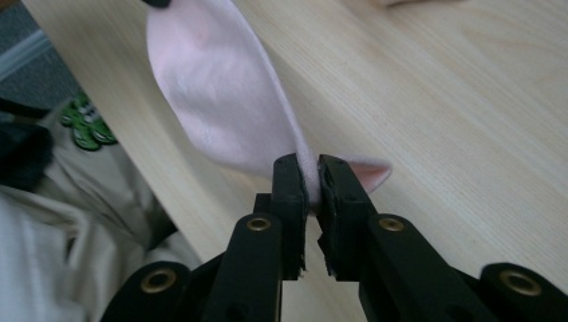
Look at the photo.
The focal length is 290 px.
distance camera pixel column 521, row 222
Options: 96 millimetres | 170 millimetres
170 millimetres
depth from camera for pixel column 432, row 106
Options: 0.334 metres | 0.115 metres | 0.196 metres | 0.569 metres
0.196 metres
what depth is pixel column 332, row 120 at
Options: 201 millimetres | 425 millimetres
201 millimetres
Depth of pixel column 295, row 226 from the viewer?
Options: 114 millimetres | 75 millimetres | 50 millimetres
75 millimetres
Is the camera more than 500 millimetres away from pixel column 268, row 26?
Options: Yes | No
No
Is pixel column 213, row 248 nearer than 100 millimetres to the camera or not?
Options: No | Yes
No
